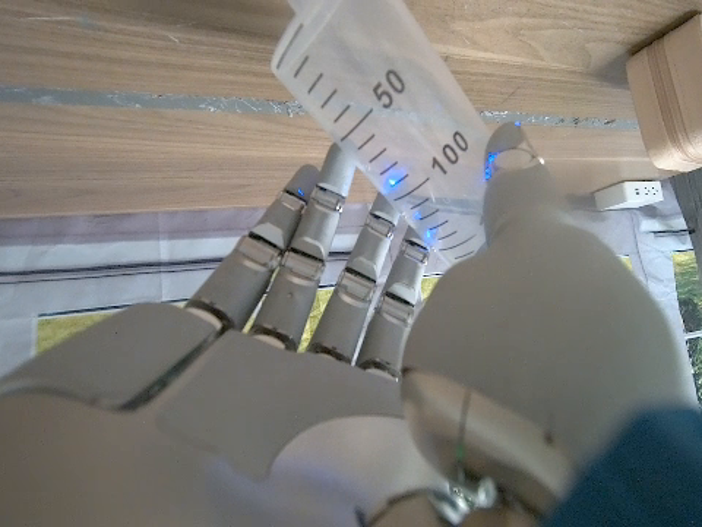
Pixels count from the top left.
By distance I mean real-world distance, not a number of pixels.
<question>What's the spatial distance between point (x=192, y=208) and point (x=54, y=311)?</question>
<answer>about 20.2 cm</answer>
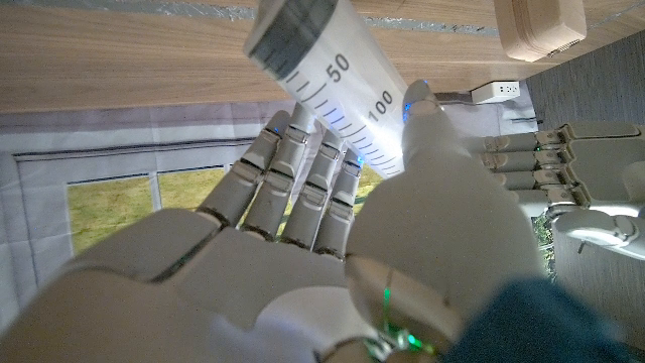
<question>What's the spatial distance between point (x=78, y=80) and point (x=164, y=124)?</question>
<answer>about 13.5 cm</answer>
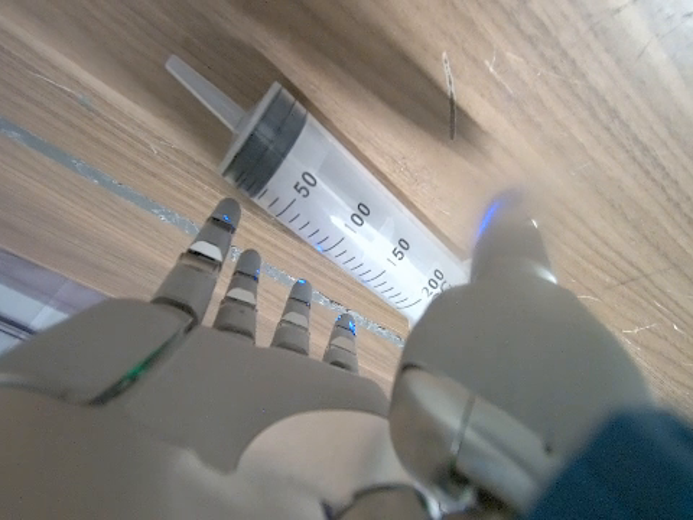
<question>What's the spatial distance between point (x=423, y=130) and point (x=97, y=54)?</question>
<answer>about 17.3 cm</answer>
